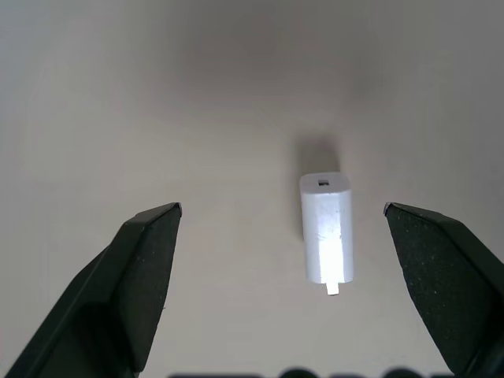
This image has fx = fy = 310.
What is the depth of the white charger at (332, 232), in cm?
13.9
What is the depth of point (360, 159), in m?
0.15
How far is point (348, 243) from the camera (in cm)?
14.4
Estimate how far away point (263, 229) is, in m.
0.17
